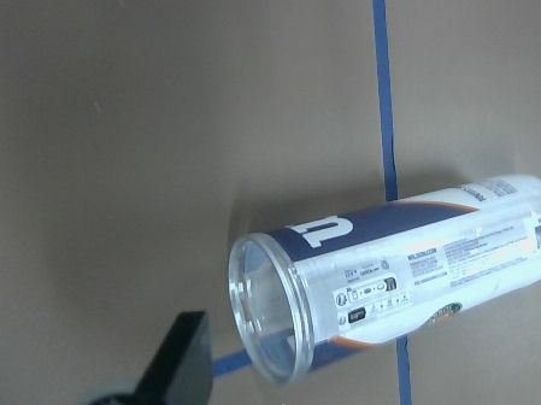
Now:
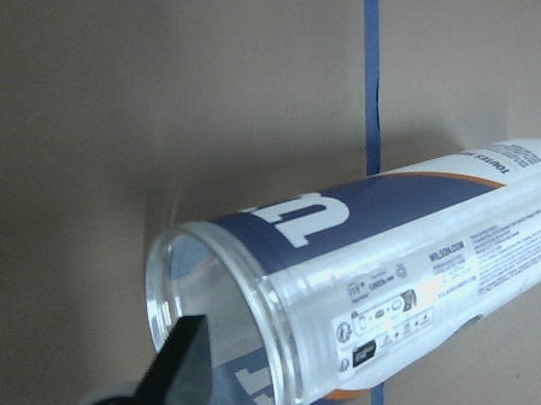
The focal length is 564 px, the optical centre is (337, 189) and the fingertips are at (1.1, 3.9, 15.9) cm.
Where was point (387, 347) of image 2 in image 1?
[375, 313]
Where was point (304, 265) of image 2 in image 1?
[316, 258]
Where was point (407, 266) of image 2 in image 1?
[389, 262]
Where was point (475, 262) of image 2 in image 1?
[446, 262]
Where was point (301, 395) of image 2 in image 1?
[313, 339]
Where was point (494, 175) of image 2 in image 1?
[472, 202]
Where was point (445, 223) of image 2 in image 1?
[423, 235]
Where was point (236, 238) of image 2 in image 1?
[278, 242]
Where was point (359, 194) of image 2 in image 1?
[364, 216]
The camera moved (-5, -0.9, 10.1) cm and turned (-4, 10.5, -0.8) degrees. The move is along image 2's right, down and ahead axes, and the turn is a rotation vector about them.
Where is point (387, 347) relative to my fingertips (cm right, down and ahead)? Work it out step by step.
In image 1: (375, 313)
Lens distortion: small
Without the rotation = (375, 313) rotated by (4, -10.5, 0.8) degrees = (270, 272)
Disparity in x = 270 − 387 = -117 px
Pixels from centre = 270 − 337 = -67 px
Depth = (focal length × move right − pixels from centre × move ahead) ÷ disparity = (564 × (-5) − (-67) × 10.1) ÷ (-117) = (-2820 − (-676.7)) ÷ (-117) = -2143.3 ÷ (-117) = 18.3 cm
Right of the camera = (x − centre x) × depth ÷ focal length = (387 − 337) × 18.3 ÷ 564 = 1.6 cm
Down from the camera = (y − centre y) × depth ÷ focal length = (347 − 189) × 18.3 ÷ 564 = 5.1 cm
From the fingertips = (right, down, depth) − fingertips = (1.6, 5.1, 18.3) − (1.1, 3.9, 15.9) = (0.5, 1.2, 2.4) cm
Between the fingers? no
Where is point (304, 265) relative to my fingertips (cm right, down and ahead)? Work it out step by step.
In image 1: (316, 258)
Lens distortion: small
Without the rotation = (316, 258) rotated by (4, -10.5, 0.8) degrees = (210, 218)
Disparity in x = 210 − 304 = -94 px
Pixels from centre = 210 − 337 = -127 px
Depth = (focal length × move right − pixels from centre × move ahead) ÷ disparity = (564 × (-5) − (-127) × 10.1) ÷ (-94) = (-2820 − (-1282.7)) ÷ (-94) = -1537.3 ÷ (-94) = 16.4 cm
Right of the camera = (x − centre x) × depth ÷ focal length = (304 − 337) × 16.4 ÷ 564 = -1.0 cm
Down from the camera = (y − centre y) × depth ÷ focal length = (265 − 189) × 16.4 ÷ 564 = 2.2 cm
From the fingertips = (right, down, depth) − fingertips = (-1.0, 2.2, 16.4) − (1.1, 3.9, 15.9) = (-2.1, -1.7, 0.5) cm
Between the fingers? maybe
